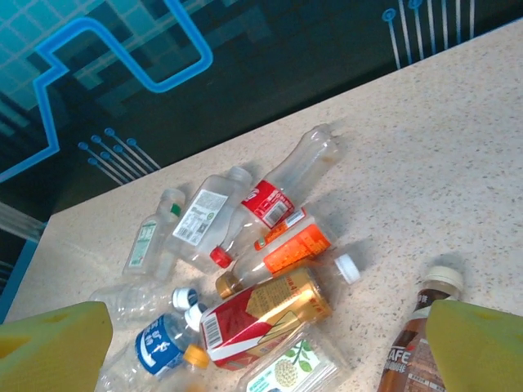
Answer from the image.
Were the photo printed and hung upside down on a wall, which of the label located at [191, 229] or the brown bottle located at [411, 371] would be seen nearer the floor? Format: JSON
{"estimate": "the label"}
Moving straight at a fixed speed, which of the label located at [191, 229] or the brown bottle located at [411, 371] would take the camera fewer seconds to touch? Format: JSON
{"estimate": "the brown bottle"}
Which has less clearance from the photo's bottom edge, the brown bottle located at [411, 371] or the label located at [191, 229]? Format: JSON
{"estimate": "the brown bottle"}
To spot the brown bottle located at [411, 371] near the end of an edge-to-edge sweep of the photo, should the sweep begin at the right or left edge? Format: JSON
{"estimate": "left"}
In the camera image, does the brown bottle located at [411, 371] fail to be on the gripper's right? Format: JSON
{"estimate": "no"}
